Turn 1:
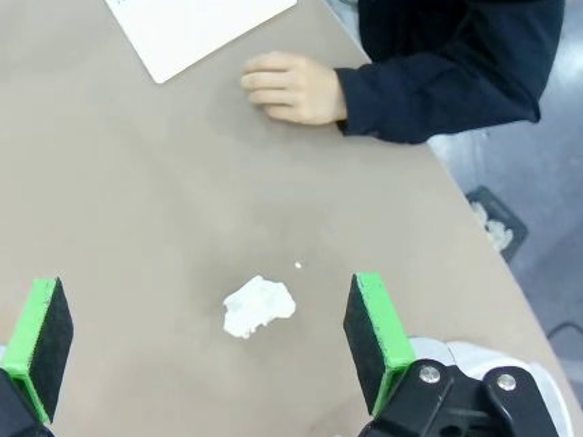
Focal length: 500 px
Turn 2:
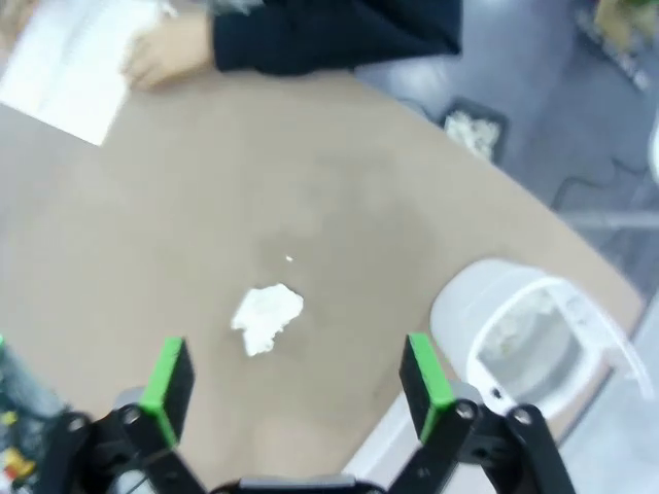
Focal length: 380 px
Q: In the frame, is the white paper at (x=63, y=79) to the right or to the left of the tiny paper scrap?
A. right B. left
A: B
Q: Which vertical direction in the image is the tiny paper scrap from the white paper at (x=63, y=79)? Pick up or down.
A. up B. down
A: B
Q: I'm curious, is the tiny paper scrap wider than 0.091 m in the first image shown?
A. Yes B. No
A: B
